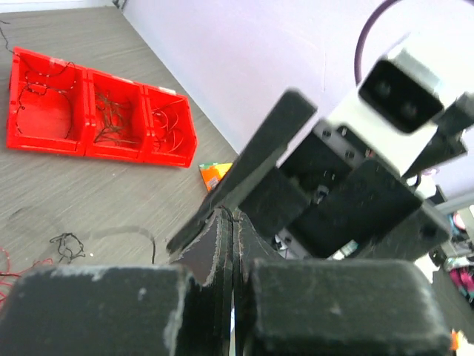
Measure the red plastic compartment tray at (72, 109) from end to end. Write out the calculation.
Real size ≈ 36.5 cm
Edge pixels: (10, 97), (191, 117)
Size in pixels = sqrt((191 - 10)^2 + (117 - 97)^2) = 182 px
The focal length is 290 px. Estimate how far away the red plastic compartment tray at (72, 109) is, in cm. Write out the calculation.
Distance from the camera = focal length * real size / size in pixels = 290 * 36.5 / 182 = 58.2 cm
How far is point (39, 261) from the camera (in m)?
0.46
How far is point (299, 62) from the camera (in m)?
0.75
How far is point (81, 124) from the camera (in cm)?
55.4
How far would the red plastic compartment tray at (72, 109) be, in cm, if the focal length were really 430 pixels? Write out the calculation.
Distance from the camera = focal length * real size / size in pixels = 430 * 36.5 / 182 = 86.2 cm
